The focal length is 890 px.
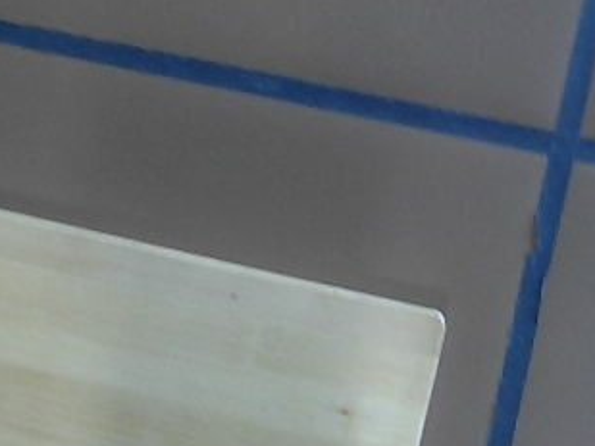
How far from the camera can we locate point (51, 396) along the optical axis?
361mm

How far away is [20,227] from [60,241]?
1.6 centimetres

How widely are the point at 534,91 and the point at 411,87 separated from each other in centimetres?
4.9

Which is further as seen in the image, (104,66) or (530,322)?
(104,66)

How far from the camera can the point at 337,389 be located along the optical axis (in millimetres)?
346

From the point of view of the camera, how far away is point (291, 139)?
35.9cm

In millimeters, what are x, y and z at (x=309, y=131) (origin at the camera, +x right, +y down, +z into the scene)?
(5, -37, 358)

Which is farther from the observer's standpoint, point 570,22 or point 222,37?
point 222,37

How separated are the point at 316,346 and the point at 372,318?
0.024 m

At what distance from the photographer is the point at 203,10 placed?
0.363 m

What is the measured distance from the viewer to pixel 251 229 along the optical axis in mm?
362

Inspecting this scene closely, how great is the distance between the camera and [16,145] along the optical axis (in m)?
0.376

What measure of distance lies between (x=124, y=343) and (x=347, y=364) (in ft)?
0.281

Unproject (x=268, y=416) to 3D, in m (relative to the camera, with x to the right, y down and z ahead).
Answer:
(-0.010, 0.073, 0.350)

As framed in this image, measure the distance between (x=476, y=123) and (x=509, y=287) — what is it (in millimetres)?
66

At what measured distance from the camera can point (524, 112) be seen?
1.128ft

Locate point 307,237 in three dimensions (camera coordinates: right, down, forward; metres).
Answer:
(0.004, 0.006, 0.359)

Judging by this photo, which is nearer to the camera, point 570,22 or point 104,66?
point 570,22

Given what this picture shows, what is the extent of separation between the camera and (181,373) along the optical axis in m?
0.354

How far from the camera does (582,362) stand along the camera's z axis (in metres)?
0.344

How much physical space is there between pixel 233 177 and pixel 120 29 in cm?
7.6
